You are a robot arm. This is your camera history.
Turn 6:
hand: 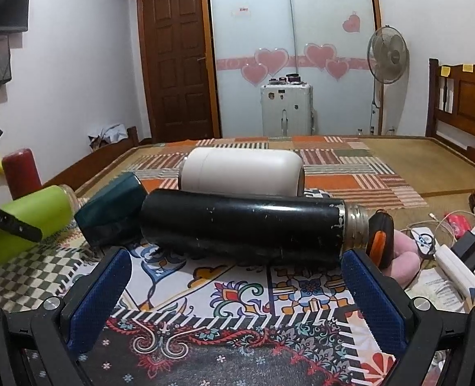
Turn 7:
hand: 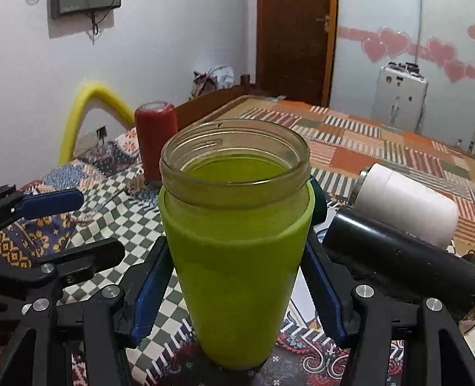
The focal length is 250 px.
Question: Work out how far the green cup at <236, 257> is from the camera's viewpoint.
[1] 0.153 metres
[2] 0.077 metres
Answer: [2]

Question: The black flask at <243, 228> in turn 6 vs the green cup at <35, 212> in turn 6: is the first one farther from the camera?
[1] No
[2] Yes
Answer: [1]

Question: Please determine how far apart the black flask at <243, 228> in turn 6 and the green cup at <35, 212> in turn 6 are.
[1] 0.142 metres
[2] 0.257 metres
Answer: [2]

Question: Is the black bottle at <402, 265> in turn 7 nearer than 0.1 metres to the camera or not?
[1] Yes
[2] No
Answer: [2]

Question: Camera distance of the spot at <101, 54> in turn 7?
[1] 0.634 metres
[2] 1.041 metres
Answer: [2]

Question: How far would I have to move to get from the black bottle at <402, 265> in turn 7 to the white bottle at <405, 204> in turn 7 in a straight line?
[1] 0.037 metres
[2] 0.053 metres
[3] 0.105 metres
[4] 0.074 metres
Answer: [4]

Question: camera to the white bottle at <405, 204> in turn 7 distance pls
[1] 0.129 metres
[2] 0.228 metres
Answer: [2]

